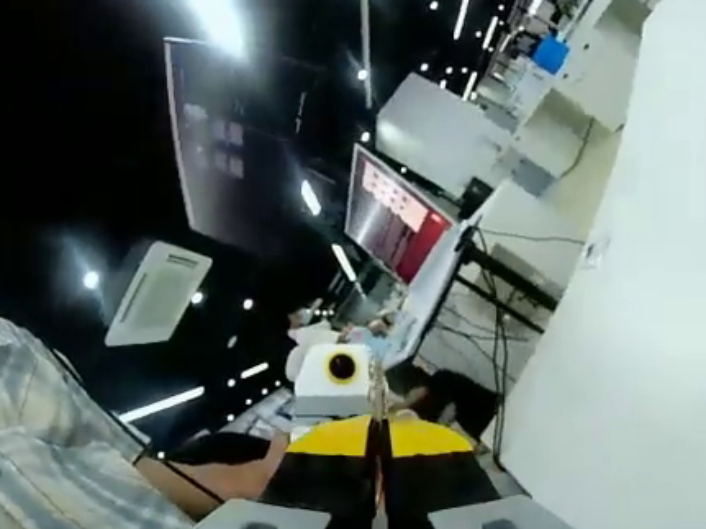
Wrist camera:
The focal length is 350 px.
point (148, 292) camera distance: 2.3 meters
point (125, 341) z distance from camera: 2.3 meters
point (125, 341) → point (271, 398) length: 3.6 meters
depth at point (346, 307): 5.1 meters
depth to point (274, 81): 0.5 meters
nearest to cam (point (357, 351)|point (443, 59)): point (357, 351)
